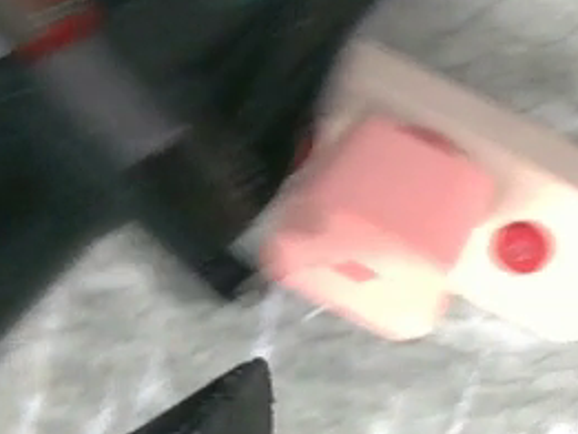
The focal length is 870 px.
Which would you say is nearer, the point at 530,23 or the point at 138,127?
the point at 138,127

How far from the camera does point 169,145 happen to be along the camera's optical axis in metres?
0.159

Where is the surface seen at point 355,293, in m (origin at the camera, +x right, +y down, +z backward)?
(0.016, 0.018, -0.206)

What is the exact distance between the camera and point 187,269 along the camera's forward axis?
17.8 cm

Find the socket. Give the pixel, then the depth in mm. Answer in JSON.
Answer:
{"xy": [563, 244], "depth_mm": 234}

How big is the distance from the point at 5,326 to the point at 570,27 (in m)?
0.160

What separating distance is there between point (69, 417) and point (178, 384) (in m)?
0.058

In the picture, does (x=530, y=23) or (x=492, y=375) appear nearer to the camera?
(x=530, y=23)

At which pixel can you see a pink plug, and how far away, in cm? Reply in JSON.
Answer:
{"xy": [375, 218], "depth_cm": 20.0}

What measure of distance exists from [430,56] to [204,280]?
0.108m

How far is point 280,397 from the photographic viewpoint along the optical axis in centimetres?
32.9

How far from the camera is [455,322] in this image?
0.288 m

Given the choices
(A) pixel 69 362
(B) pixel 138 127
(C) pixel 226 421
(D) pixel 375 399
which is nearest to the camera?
(C) pixel 226 421

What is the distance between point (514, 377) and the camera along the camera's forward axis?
0.947 ft

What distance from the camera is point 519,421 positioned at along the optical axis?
29.6 centimetres

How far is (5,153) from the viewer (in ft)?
0.487

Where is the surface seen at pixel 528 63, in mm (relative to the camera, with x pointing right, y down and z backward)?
(67, -44, -241)

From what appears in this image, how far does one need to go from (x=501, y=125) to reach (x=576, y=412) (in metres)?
0.110

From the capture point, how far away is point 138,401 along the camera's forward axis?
14.00 inches
